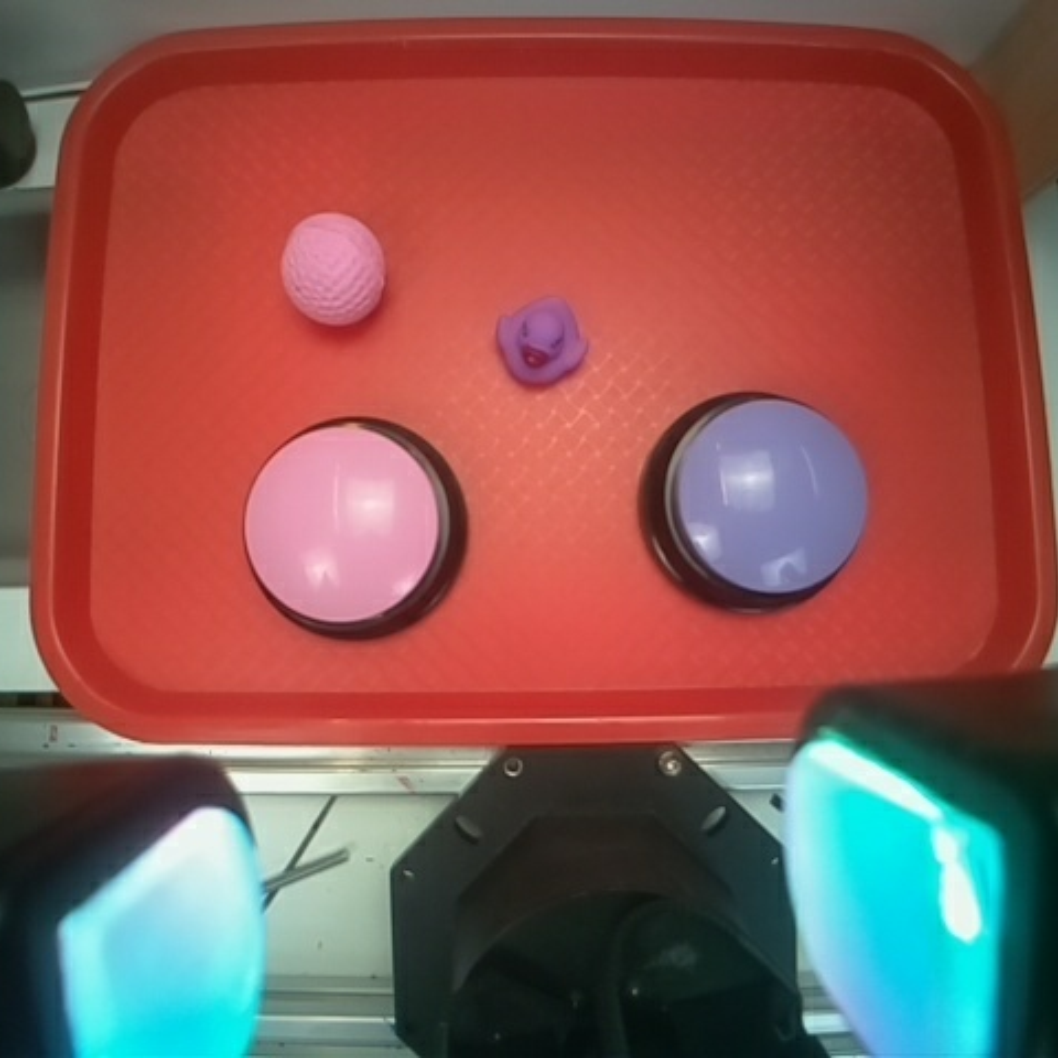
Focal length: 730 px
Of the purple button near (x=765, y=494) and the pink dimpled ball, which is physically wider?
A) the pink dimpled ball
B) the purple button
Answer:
B
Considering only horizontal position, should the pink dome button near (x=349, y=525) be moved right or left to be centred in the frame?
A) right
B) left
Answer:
A
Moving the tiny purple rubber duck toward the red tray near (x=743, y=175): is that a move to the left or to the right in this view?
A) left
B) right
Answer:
B
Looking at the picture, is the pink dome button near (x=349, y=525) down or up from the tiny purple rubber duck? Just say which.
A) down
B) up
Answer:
A
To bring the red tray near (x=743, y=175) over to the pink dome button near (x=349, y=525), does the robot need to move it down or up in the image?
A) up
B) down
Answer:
B
